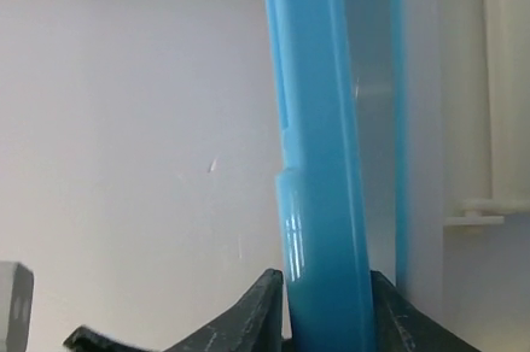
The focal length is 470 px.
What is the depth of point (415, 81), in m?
0.124
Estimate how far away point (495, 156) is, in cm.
13.4
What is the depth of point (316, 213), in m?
0.106
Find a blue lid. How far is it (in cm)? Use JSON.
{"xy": [320, 183], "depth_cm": 10.5}
